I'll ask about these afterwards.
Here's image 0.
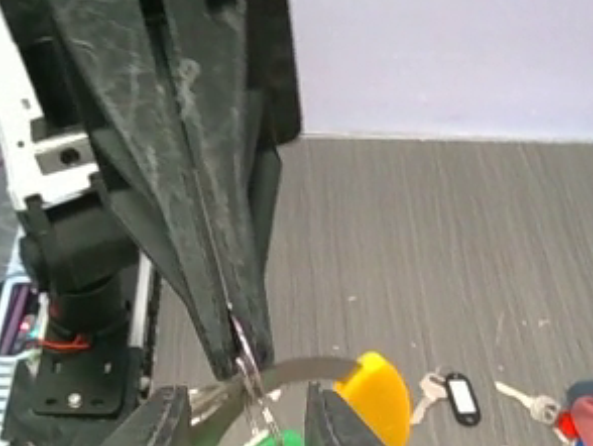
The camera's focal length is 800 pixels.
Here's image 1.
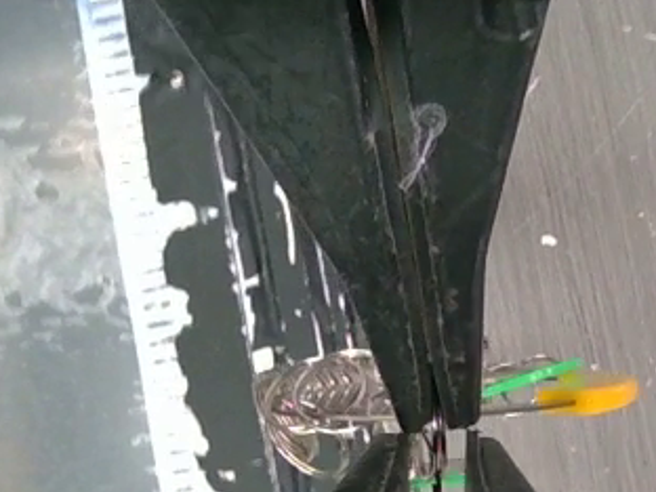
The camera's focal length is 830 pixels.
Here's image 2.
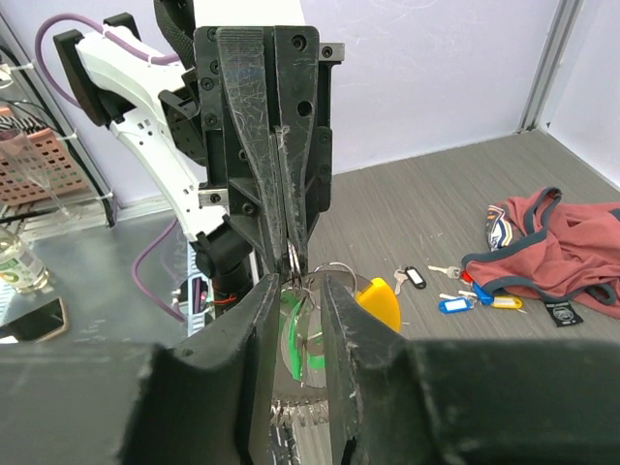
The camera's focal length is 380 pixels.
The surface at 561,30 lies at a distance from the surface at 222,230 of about 80.4 centimetres.
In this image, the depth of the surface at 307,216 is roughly 20.1 centimetres.
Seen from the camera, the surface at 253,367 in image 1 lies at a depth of 49.4 centimetres.
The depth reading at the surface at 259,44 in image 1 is 9.2 centimetres.
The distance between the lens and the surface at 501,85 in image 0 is 88.9 centimetres.
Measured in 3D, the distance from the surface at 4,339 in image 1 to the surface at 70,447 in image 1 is 7.5 centimetres.
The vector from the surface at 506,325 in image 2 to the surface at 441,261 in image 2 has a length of 14.7 centimetres.
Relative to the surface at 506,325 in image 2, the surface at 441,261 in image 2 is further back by 9.8 centimetres.
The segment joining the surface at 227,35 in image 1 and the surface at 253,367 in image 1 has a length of 41.6 centimetres.
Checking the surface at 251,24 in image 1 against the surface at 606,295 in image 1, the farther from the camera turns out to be the surface at 606,295 in image 1.
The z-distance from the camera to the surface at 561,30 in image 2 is 77.9 centimetres.
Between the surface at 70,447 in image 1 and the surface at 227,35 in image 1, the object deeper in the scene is the surface at 70,447 in image 1.
